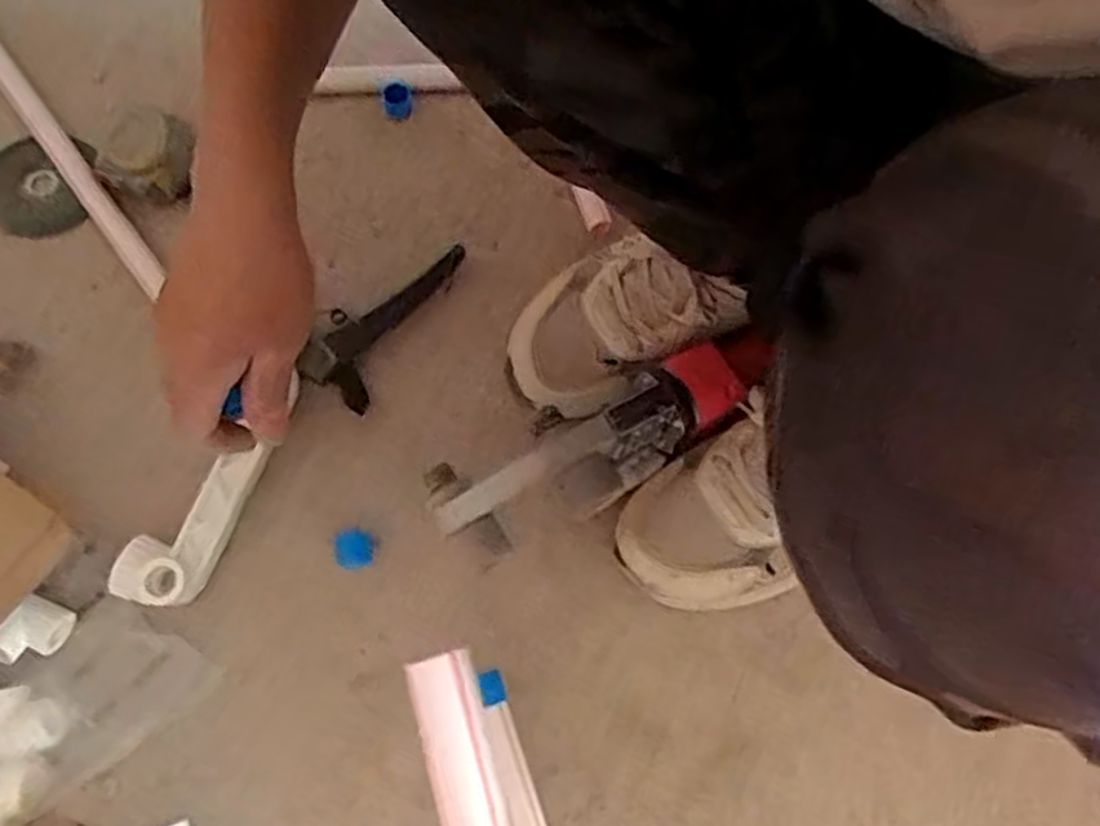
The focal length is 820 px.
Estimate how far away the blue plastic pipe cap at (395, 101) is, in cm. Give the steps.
Edge pixels: (397, 80), (397, 121)
True size ≈ 3.4 cm
Apparent size = 121 − 80 = 41 px
Depth = focal length × true size / apparent size = 820 × 3.4 / 41 = 68.0 cm
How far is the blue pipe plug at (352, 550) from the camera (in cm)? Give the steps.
Edge pixels: (332, 546), (377, 546)
True size ≈ 3.1 cm
Apparent size = 377 − 332 = 45 px
Depth = focal length × true size / apparent size = 820 × 3.1 / 45 = 56.5 cm
